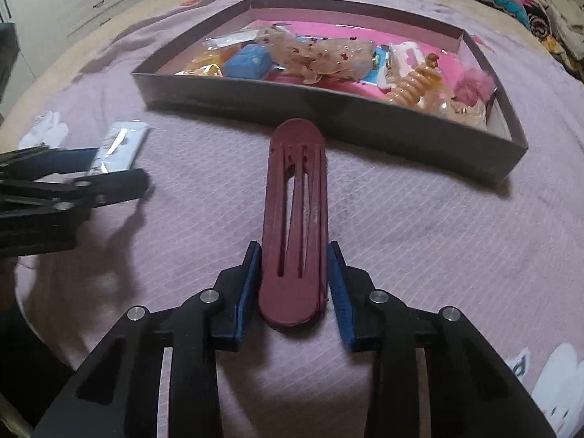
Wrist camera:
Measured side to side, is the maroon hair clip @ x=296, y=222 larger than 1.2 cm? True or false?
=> true
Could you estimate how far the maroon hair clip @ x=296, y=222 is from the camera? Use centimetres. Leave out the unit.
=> 11.6
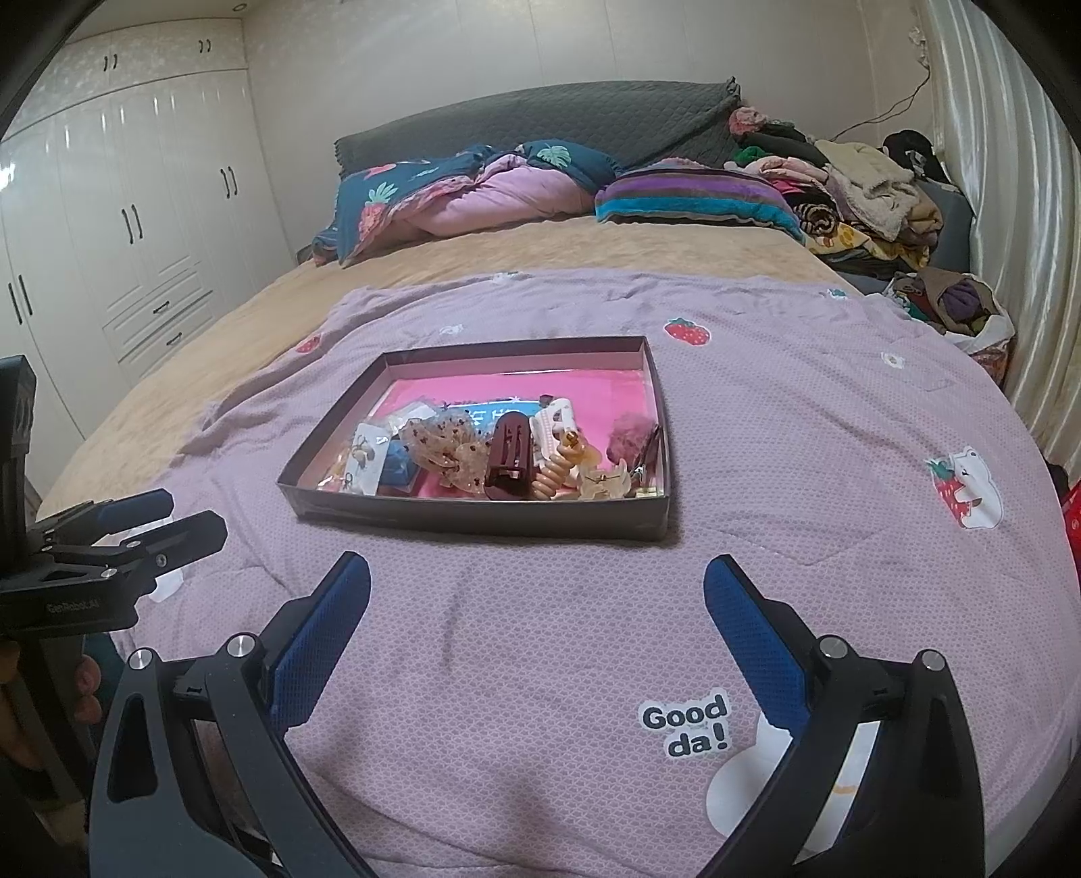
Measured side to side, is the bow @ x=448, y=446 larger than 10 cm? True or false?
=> false
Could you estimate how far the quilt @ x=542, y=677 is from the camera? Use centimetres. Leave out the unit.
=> 20.1
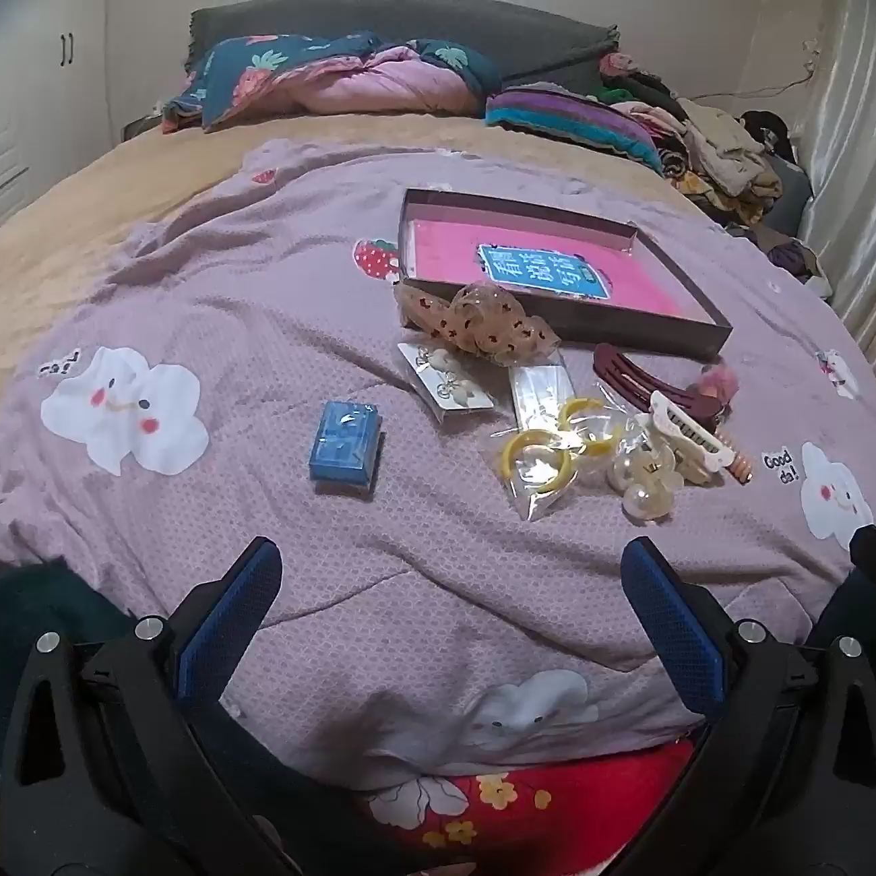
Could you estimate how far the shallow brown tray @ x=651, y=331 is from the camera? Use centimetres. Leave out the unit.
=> 31.0
